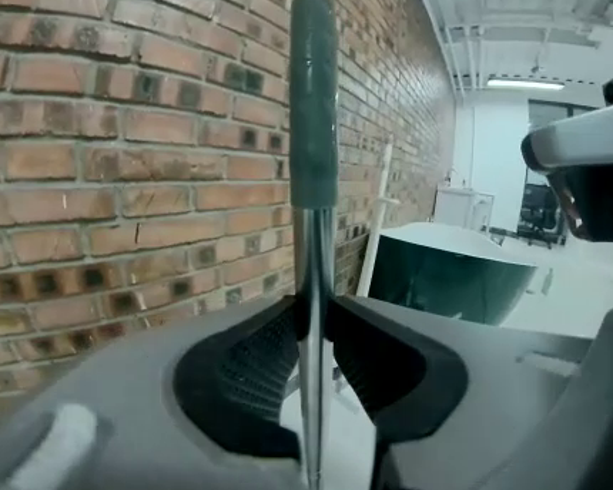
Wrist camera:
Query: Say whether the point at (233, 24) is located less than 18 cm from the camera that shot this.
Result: Nope
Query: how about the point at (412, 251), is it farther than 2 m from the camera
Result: Nope
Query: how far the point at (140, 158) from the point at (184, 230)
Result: I'd say 14.4 cm.
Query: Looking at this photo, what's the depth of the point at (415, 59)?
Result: Maybe 95.9 cm.
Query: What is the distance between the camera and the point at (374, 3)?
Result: About 51.5 cm.
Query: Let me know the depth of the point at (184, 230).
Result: Roughly 36.3 cm from the viewpoint.
